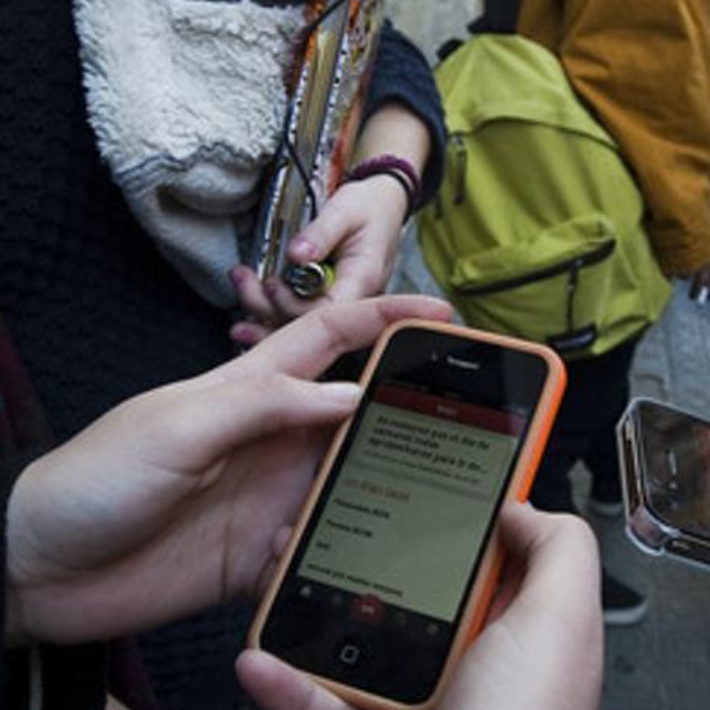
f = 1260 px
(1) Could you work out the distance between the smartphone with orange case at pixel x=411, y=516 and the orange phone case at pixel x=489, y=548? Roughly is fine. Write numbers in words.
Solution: Three centimetres.
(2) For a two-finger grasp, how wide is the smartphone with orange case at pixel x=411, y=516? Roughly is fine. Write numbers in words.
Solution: Six centimetres.
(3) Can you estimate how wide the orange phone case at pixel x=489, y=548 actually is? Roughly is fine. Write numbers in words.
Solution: Six centimetres.
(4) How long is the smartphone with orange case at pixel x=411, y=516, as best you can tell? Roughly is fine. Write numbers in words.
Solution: Twelve centimetres.
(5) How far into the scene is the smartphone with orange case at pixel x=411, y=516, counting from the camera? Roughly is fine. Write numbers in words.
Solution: Thirty-seven centimetres.
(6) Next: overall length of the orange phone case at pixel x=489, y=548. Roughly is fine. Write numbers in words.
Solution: Eleven centimetres.
